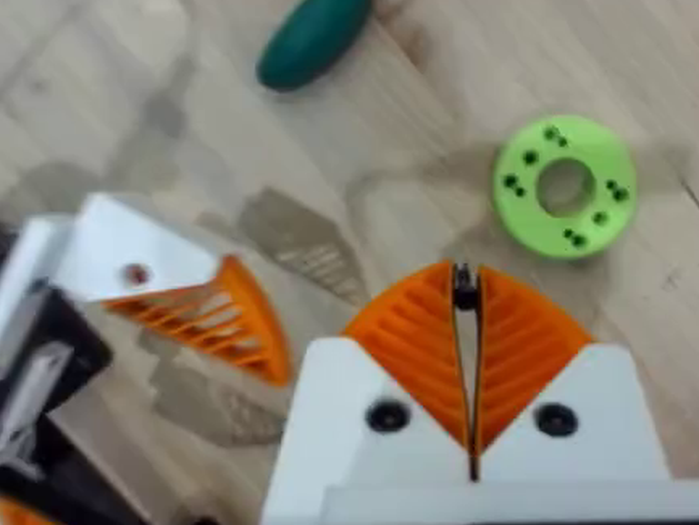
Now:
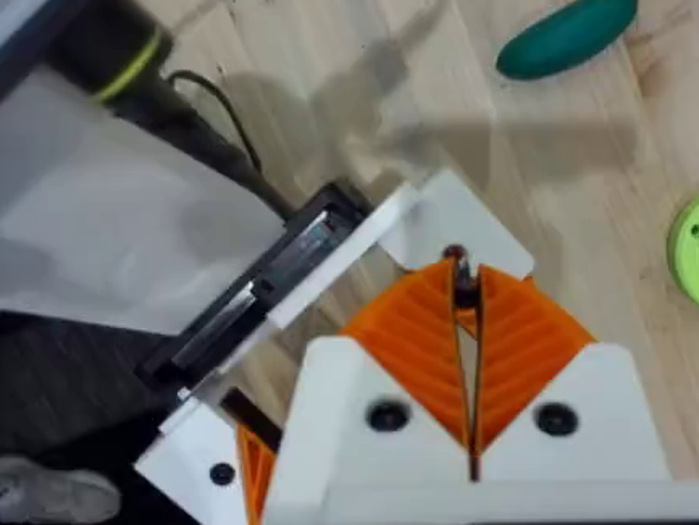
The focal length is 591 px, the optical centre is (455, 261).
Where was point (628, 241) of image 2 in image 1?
[454, 212]
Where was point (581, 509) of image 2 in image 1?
on the gripper
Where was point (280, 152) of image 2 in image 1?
hidden
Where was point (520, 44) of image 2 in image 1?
[268, 55]
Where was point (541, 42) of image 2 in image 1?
[285, 47]
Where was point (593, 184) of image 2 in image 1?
[399, 168]
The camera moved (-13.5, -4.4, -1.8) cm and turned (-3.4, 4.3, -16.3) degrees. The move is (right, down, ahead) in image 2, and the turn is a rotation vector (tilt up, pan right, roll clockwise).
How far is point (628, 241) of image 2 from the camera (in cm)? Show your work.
In image 1: (454, 212)
Lens distortion: small
Without the rotation = (454, 212) rotated by (3.4, -4.3, 16.3) degrees = (429, 172)
Shift in x = 429 - 628 = -199 px
Pixels from centre = 429 - 455 = -26 px
Depth = (focal length * move right - pixels from centre * move ahead) / shift = (591 * (-13.5) - (-26) * (-1.8)) / (-199) = (-7978.5 - 46.8) / (-199) = -8025.3 / (-199) = 40.3 cm
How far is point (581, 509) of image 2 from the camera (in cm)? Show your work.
In image 1: it moves with the camera, so can't triangulate
Estimated depth ≈ 10.4 cm
